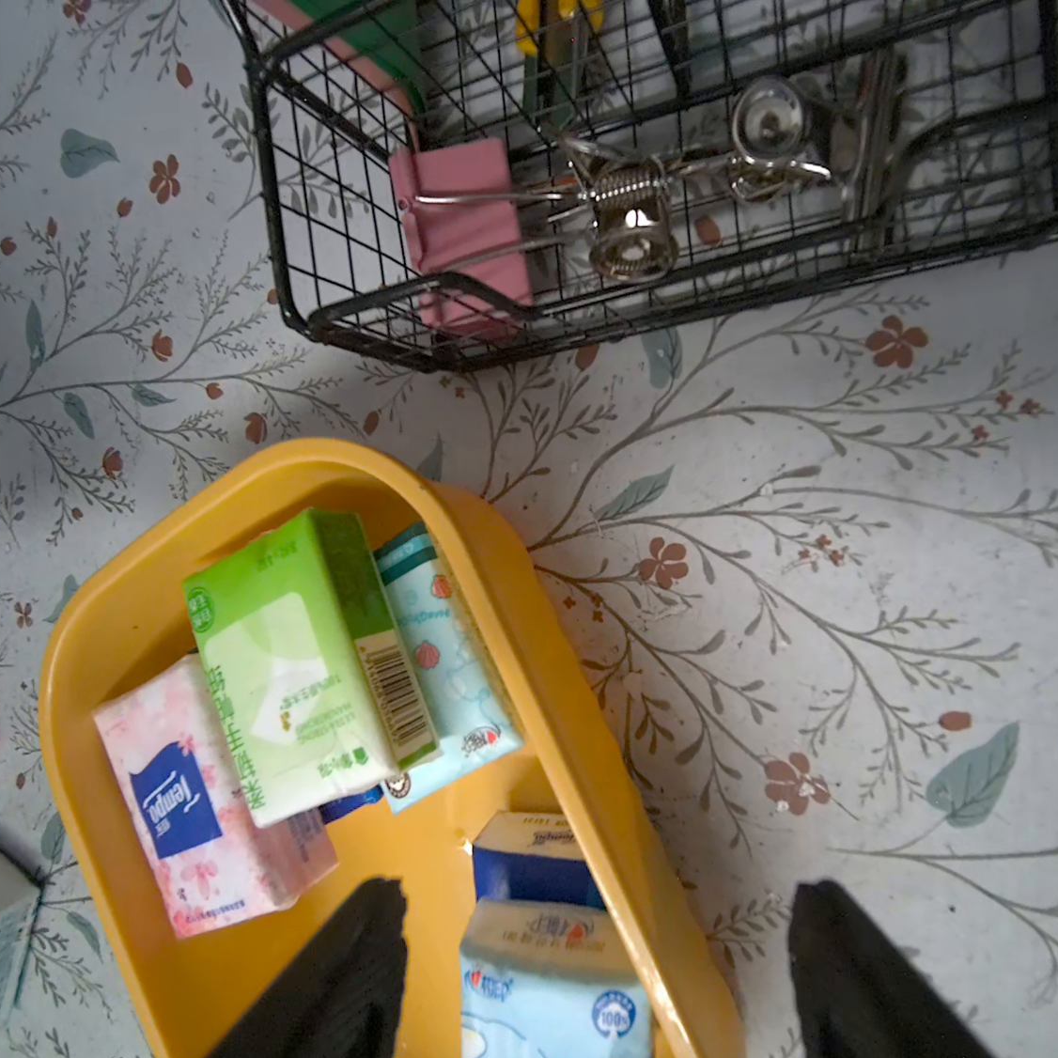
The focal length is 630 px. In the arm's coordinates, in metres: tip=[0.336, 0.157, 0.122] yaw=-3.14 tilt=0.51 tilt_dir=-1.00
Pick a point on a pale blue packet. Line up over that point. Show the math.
Pale blue packet: pixel (459, 683)
Going straight down, the gripper lands at: (713, 703)
Error right in the picture ≈ -0.076 m
Error up in the picture ≈ 0.007 m
Picture right, in the arm's axes = (cos(yaw), sin(yaw)) = (cos(-3.14), sin(-3.14)) = (-1.000, -0.002)
Picture up, in the arm's axes = (-sin(yaw), cos(yaw)) = (0.002, -1.000)
Move = error right × picture right + error up × picture up = -0.076 × (-1.000, -0.002) + 0.007 × (0.002, -1.000) = (0.076, -0.007) m
Target = tip + move = (0.336, 0.157) + (0.076, -0.007) = (0.412, 0.150) m
Distance to move = √(0.076² + (-0.007)²) = 0.076 m
Lined up before the move (within 0.02 m)? 0.076 ≥ 0.02, so no
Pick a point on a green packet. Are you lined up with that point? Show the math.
Green packet: pixel (309, 678)
Going straight down, the gripper lands at: (713, 703)
Error right in the picture ≈ -0.104 m
Error up in the picture ≈ 0.013 m
Picture right, in the arm's axes = (cos(yaw), sin(yaw)) = (cos(-3.14), sin(-3.14)) = (-1.000, -0.002)
Picture up, in the arm's axes = (-sin(yaw), cos(yaw)) = (0.002, -1.000)
Move = error right × picture right + error up × picture up = -0.104 × (-1.000, -0.002) + 0.013 × (0.002, -1.000) = (0.104, -0.013) m
Target = tip + move = (0.336, 0.157) + (0.104, -0.013) = (0.440, 0.144) m
Distance to move = √(0.104² + (-0.013)²) = 0.105 m
Lined up (within 0.02 m)? 0.105 ≥ 0.02, so no
